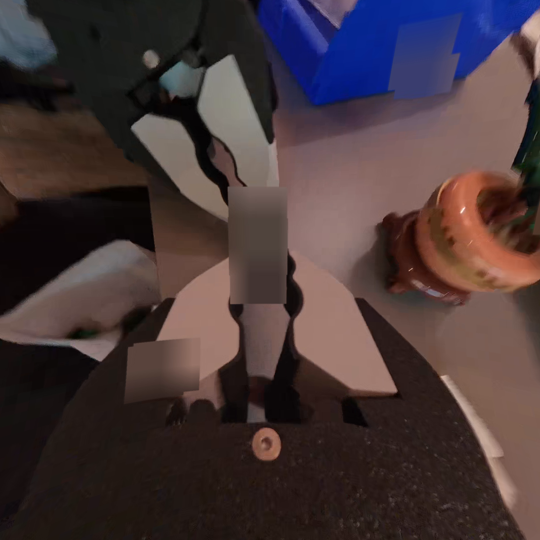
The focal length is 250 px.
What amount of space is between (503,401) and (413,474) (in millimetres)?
230

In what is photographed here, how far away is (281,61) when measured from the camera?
267 mm

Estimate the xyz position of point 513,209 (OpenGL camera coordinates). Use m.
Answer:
(0.139, 0.034, -0.142)

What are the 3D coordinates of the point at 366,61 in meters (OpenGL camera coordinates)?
(0.087, 0.186, -0.226)

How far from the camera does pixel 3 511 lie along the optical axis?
193 mm

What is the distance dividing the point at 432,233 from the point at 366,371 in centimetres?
13.1

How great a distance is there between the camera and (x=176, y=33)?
4.07 inches

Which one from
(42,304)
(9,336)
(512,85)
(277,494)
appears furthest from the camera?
(512,85)

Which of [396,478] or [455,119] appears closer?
[396,478]

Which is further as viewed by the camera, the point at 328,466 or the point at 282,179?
the point at 282,179

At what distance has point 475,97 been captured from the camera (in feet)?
1.09

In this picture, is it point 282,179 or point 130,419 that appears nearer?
point 130,419

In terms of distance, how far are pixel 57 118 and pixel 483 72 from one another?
1.31 metres

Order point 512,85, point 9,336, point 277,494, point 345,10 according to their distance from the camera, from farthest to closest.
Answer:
point 512,85 → point 345,10 → point 9,336 → point 277,494

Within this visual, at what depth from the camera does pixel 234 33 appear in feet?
0.34

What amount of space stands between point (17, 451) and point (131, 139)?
0.27 metres

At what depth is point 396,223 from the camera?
206mm

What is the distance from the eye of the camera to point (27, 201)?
293 mm

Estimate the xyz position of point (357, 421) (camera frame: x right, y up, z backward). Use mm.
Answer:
(21, -37, -59)

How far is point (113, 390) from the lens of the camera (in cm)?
6.1

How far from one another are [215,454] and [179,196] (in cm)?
17.8

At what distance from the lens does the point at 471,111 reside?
31.9cm

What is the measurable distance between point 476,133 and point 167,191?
0.37 m
